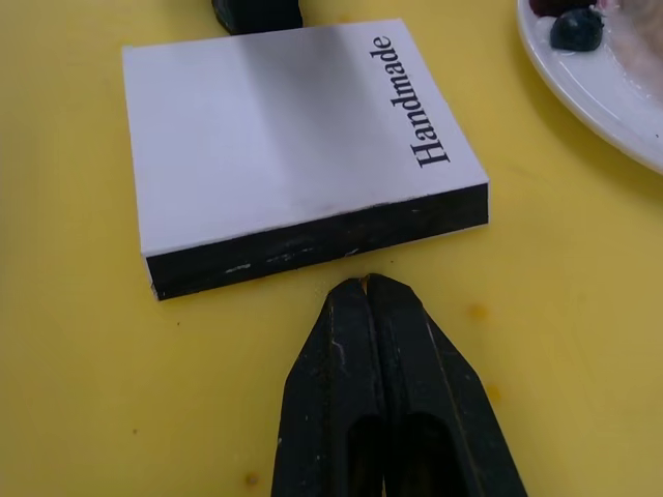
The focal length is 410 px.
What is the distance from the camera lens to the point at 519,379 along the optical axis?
0.312ft

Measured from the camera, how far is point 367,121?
0.110m

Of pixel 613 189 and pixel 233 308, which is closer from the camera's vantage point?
pixel 233 308

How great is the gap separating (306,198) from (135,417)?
0.199 ft

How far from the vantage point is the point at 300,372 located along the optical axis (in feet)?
0.224

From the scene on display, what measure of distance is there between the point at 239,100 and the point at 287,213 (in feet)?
0.125

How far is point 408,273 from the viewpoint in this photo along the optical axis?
104 mm

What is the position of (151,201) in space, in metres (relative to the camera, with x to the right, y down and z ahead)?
(-0.042, -0.011, 0.093)

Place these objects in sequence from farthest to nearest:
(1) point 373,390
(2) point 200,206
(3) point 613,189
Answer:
(3) point 613,189 → (2) point 200,206 → (1) point 373,390

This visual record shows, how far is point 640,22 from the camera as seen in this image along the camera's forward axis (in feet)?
0.392

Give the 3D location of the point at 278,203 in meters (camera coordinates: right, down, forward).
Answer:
(-0.013, -0.010, 0.095)

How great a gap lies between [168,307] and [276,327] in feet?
0.085

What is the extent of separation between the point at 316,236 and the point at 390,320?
0.096ft

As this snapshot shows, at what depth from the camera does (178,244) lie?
88 millimetres

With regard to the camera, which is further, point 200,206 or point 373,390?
point 200,206

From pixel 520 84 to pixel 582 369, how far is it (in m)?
0.092

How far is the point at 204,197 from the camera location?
0.094 meters

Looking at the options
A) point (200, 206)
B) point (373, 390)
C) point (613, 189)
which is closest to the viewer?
point (373, 390)

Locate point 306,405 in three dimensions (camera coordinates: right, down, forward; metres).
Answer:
(-0.004, 0.024, 0.062)

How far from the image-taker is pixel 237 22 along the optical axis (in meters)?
0.126

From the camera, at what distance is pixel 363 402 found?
60 millimetres

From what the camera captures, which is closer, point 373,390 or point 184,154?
point 373,390

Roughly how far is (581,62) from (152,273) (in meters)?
0.139
